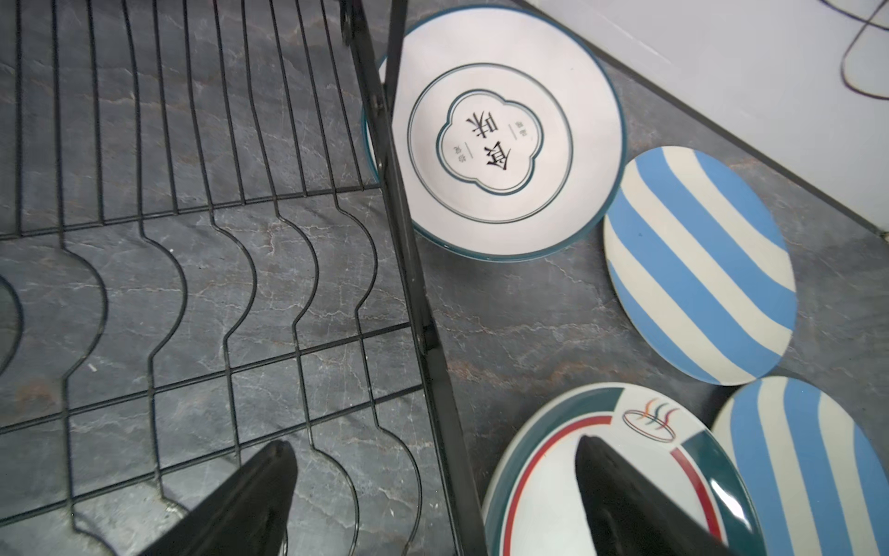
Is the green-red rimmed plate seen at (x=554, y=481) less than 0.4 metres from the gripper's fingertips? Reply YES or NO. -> YES
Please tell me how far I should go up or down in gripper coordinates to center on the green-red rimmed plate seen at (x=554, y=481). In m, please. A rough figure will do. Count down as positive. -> 0.12
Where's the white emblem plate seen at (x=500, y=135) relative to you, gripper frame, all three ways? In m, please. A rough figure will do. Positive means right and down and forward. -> (0.05, -0.07, 0.22)
